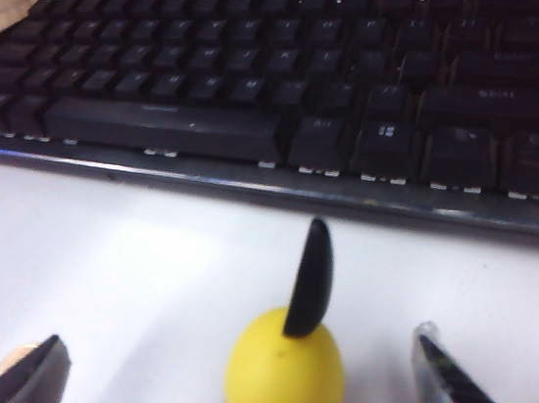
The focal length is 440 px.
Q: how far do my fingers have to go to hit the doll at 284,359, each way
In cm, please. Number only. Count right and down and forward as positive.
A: +1, +1, +0
